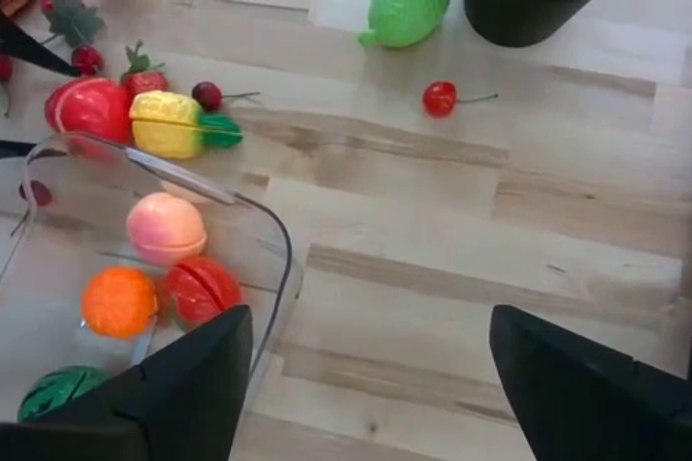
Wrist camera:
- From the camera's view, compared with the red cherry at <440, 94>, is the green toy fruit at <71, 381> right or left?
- Left.
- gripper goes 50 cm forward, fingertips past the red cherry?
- Yes.
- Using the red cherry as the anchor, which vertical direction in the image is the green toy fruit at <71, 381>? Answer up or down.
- Down.
